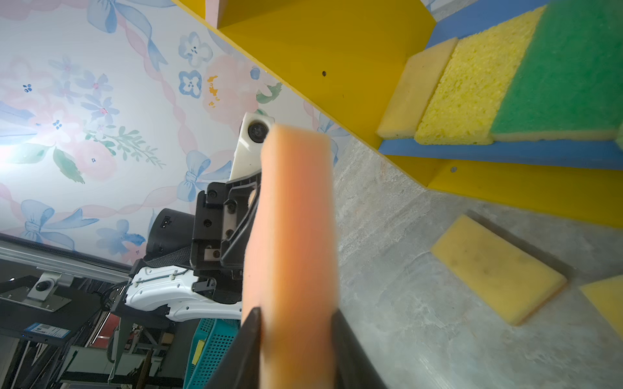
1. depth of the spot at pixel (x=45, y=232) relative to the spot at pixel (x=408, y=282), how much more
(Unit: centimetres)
about 20.0cm
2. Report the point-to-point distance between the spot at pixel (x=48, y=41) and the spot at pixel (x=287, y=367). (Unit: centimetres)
about 71.8cm
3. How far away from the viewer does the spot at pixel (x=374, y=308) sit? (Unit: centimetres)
about 39.7cm
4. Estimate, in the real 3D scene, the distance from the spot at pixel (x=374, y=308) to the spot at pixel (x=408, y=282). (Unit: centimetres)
about 8.0cm
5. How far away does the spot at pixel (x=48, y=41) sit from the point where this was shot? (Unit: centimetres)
about 44.7cm
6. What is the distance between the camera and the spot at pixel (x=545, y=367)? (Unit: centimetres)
about 21.7cm
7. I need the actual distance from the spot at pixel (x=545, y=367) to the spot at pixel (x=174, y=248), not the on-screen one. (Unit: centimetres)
about 39.7cm
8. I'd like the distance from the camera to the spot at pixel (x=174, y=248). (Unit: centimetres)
about 23.9cm
